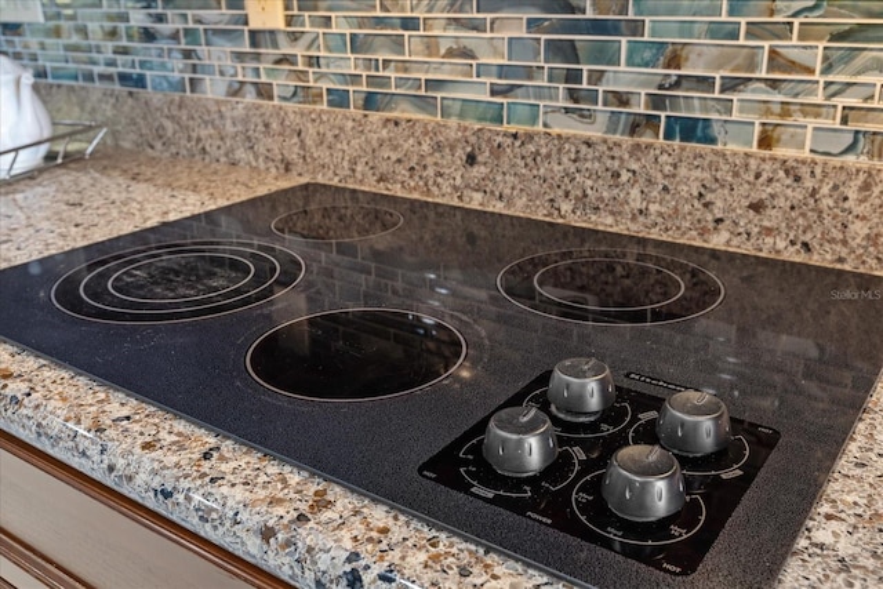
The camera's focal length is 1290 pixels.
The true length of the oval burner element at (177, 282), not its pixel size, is 0.24 metres.
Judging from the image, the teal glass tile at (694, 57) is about 0.13 metres long.
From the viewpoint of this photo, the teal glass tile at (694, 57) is 1.25 metres away.
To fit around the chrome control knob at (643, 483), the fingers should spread 0.05 metres.
